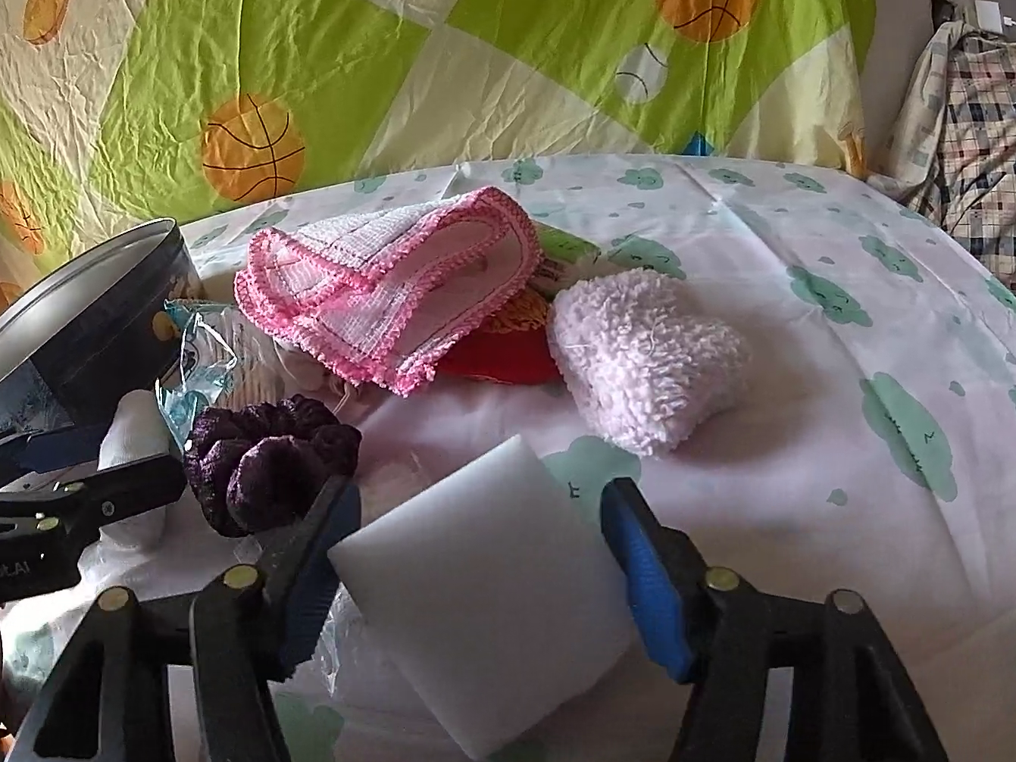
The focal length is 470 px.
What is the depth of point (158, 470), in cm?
13.3
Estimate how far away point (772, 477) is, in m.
0.13
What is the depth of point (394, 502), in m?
0.15
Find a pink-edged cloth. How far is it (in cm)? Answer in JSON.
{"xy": [373, 291], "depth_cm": 15.6}
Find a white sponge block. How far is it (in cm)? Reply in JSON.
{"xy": [487, 589], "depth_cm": 8.9}
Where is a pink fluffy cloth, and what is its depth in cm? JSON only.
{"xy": [647, 370], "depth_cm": 13.7}
